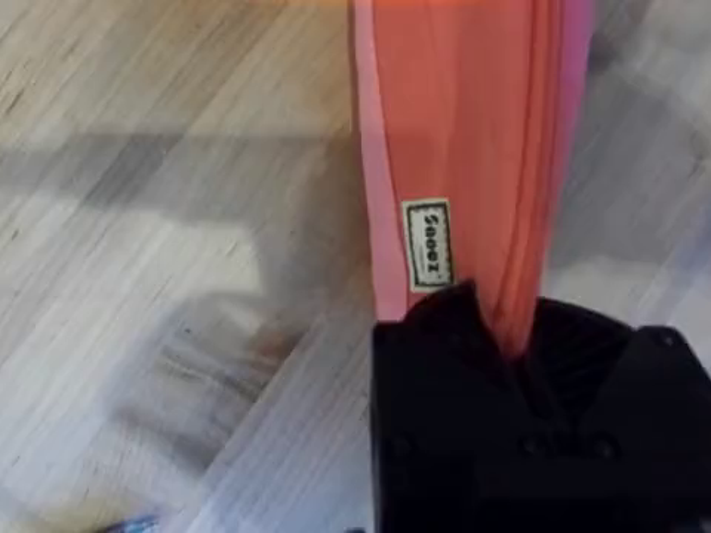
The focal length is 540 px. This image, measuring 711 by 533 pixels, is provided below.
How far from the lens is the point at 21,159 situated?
0.212 meters

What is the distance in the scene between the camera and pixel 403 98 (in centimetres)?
20.2

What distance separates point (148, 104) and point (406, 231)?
0.118m

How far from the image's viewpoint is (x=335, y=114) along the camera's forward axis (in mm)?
241

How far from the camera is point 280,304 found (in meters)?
0.239

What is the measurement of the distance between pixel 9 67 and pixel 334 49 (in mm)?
128

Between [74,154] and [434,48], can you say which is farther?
[74,154]

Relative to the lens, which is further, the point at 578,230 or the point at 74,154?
the point at 578,230

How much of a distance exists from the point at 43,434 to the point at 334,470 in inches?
4.82

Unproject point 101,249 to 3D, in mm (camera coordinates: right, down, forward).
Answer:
(-103, -7, 221)

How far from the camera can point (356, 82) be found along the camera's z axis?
0.795 feet

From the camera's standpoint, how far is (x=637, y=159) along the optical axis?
28.0cm

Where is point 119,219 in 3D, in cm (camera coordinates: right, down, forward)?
(-9.6, -1.9, 22.2)

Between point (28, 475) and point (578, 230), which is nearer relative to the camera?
point (28, 475)

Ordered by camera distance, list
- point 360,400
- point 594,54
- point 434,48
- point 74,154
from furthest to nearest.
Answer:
point 594,54 → point 360,400 → point 74,154 → point 434,48

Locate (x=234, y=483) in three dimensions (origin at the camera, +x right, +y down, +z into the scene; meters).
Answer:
(-0.053, 0.096, 0.238)

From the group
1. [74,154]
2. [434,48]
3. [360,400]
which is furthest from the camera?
[360,400]

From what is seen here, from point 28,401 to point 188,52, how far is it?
15.5cm

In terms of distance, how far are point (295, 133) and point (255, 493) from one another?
0.161m

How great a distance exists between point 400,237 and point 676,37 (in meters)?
0.201

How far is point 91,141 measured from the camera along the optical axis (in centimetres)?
21.8

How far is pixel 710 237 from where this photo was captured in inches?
11.60

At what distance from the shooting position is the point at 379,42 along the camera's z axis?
0.677ft
